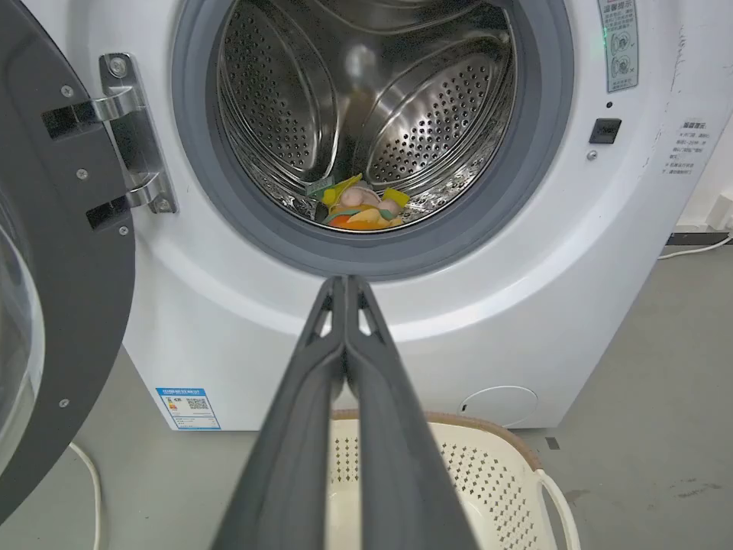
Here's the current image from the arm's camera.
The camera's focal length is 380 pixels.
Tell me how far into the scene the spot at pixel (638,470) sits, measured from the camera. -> 22.5 inches
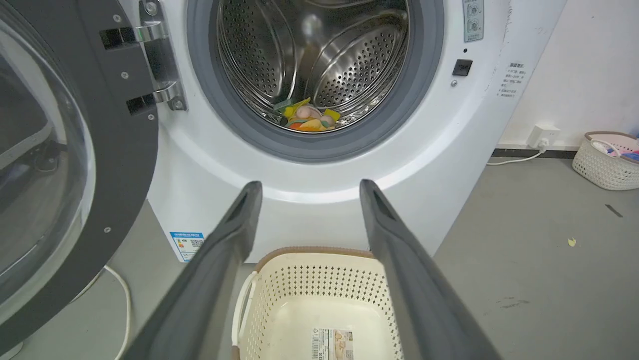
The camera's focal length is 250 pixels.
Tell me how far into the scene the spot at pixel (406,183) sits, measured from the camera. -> 17.1 inches
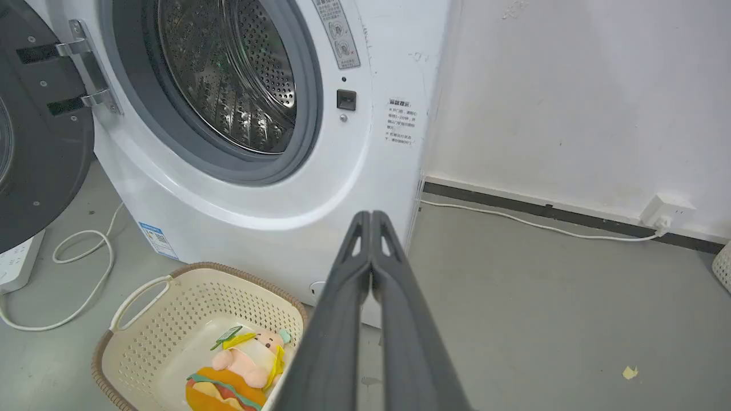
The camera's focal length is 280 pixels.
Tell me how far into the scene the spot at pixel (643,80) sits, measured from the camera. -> 23.8 inches
